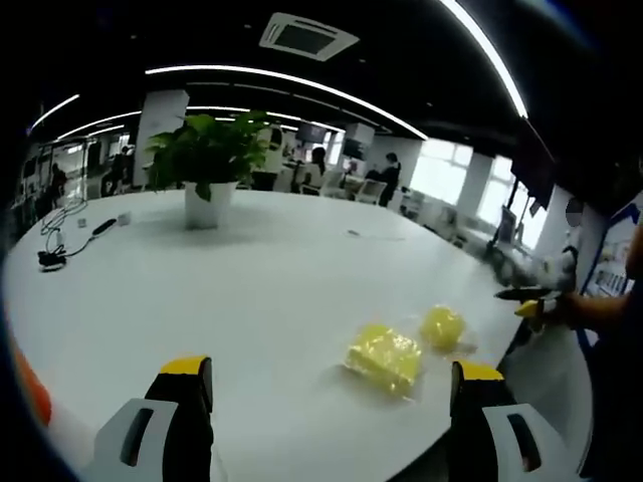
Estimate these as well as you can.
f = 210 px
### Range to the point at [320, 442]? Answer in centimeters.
14.9 cm

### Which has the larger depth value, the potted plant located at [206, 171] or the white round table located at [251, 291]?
the potted plant

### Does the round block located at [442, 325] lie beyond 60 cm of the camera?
no

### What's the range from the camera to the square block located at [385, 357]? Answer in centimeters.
22.3 cm

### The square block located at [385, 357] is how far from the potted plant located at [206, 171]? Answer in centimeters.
51.8 cm

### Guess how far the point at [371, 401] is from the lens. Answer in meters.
0.205 m

